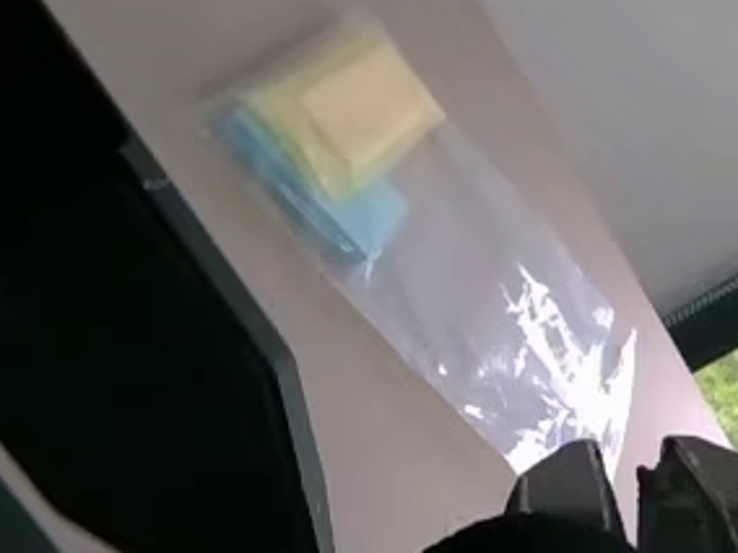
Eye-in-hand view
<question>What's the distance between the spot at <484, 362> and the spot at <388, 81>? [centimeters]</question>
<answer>14.6</answer>
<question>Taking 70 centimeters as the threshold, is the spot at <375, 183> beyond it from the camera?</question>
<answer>No.</answer>
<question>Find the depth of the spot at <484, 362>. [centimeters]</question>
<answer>45.2</answer>
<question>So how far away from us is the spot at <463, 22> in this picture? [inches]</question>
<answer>25.2</answer>
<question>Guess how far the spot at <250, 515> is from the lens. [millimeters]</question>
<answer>110</answer>
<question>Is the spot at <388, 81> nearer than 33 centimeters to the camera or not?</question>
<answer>No.</answer>
